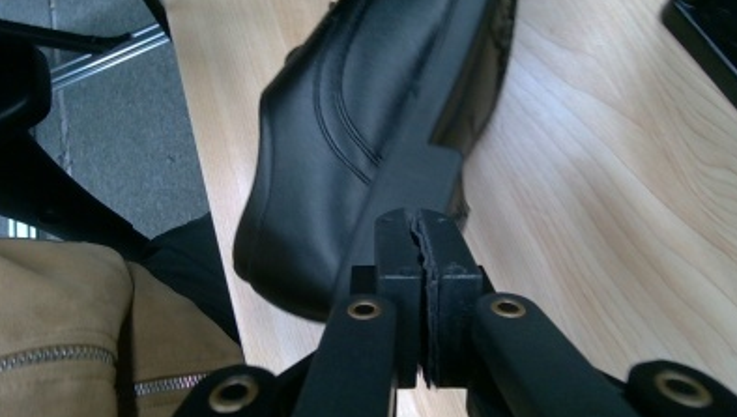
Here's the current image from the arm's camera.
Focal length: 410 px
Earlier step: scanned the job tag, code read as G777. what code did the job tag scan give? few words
Job tag code G777
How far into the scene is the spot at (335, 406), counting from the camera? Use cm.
5.1cm
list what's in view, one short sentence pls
A black leather shoe, a wooden table, a black gripper, a tan garment with zips, a grey floor and a dark object at the table's edge.
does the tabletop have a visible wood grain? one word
Yes
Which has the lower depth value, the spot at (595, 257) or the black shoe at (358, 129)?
the black shoe at (358, 129)
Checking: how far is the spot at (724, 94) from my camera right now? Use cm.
22.3cm
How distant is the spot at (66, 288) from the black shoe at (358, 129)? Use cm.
17.9cm
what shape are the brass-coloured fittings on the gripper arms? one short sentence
They are round rings with a hole in the middle.
